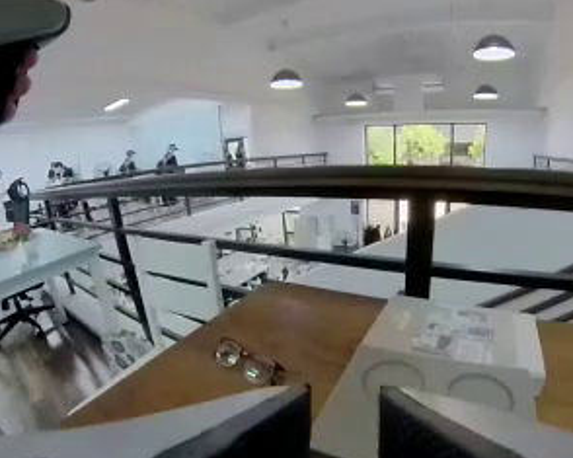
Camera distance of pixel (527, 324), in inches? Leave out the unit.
13.8

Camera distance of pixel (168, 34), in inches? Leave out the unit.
175.8

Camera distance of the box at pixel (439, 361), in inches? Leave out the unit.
13.0

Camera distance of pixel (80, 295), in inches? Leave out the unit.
93.6

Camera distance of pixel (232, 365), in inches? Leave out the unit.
18.0

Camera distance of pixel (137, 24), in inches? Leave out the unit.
160.2

